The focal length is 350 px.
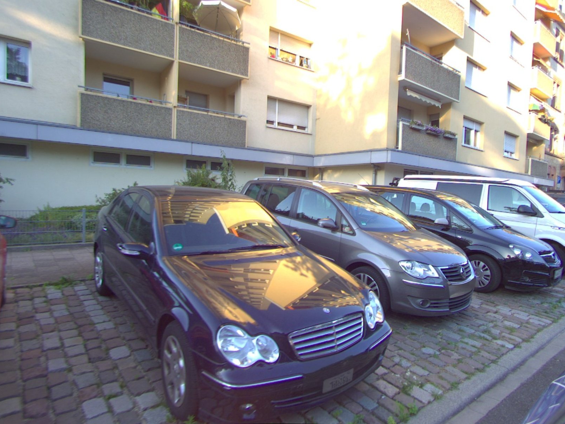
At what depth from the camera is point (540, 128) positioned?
22312 mm

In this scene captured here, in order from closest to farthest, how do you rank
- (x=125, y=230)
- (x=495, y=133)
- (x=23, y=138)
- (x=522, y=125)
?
(x=125, y=230)
(x=23, y=138)
(x=495, y=133)
(x=522, y=125)

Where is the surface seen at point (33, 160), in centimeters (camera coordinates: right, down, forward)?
(-735, -146, 1033)

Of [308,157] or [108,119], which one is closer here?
[108,119]

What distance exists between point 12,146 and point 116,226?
871 cm

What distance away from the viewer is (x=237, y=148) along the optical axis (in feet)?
43.3

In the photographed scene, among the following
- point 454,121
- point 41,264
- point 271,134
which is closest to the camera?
point 41,264

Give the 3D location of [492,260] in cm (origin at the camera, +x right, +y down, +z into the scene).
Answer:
(344, 76, 576)

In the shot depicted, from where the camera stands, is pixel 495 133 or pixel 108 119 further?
pixel 495 133

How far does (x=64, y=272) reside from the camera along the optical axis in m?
5.24

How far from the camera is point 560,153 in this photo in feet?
87.9

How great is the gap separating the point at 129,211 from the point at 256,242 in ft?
5.10

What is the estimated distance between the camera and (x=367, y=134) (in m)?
13.9

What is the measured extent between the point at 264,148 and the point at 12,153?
26.4 feet

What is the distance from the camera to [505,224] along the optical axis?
21.0 ft

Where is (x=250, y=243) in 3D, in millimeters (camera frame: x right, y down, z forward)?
(-314, 291, 3413)

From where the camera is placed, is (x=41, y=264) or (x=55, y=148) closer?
(x=41, y=264)

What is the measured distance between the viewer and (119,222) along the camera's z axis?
13.1 ft

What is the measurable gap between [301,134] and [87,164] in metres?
8.62

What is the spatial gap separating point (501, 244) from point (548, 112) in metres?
22.5

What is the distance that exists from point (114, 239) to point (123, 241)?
0.39 meters

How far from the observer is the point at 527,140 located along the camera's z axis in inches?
870

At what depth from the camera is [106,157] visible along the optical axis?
37.7 ft
